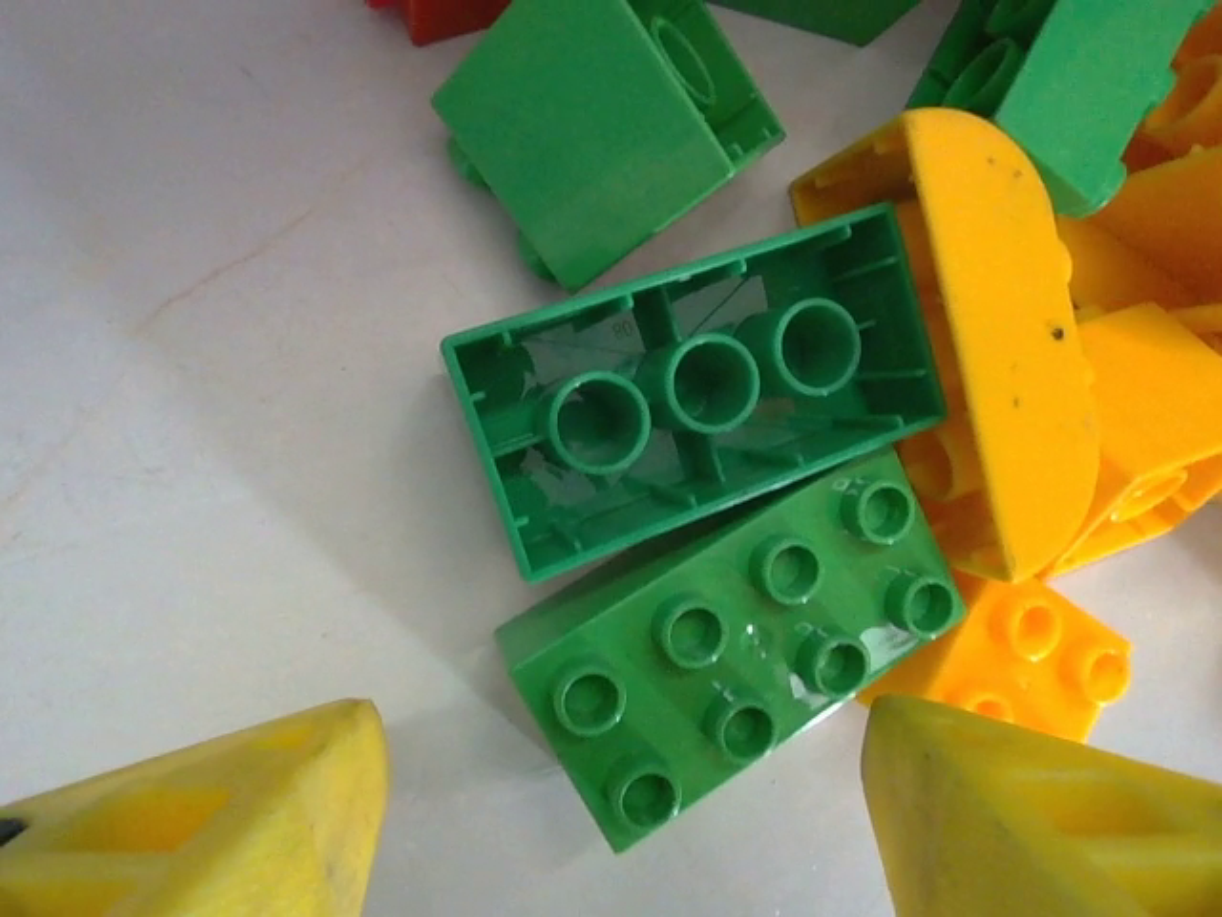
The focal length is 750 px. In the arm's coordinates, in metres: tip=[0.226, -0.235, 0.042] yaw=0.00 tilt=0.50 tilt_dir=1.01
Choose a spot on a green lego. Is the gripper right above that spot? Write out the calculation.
Green lego: at (680, 660)
Where the gripper would land: (616, 725)
Offset right in the picture ≈ 0.009 m
Offset up in the picture ≈ 0.009 m
Picture right, in the arm's axes = (cos(yaw), sin(yaw)) = (cos(0.00), sin(0.00)) = (1.000, 0.000)
Picture up, in the arm's axes = (-sin(yaw), cos(yaw)) = (0.000, 1.000)
Move = offset right · picture right + offset up · picture up = 0.009 · (1.000, 0.000) + 0.009 · (0.000, 1.000) = (0.009, 0.009) m
Goal = tip + move = (0.226, -0.235) + (0.009, 0.009) = (0.235, -0.226) m
Distance to move = √(0.009² + 0.009²) = 0.013 m
Lined up (within 0.02 m)? 0.013 < 0.02, so yes
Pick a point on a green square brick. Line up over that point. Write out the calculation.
Green square brick: at (1066, 75)
Where the gripper would land: (616, 725)
Offset right in the picture ≈ 0.060 m
Offset up in the picture ≈ 0.085 m
Picture right, in the arm's axes = (cos(yaw), sin(yaw)) = (cos(0.00), sin(0.00)) = (1.000, 0.000)
Picture up, in the arm's axes = (-sin(yaw), cos(yaw)) = (0.000, 1.000)
Move = offset right · picture right + offset up · picture up = 0.060 · (1.000, 0.000) + 0.085 · (0.000, 1.000) = (0.060, 0.085) m
Goal = tip + move = (0.226, -0.235) + (0.060, 0.085) = (0.286, -0.150) m
Distance to move = √(0.060² + 0.085²) = 0.104 m
Already lined up (within 0.02 m)? 0.104 ≥ 0.02, so no
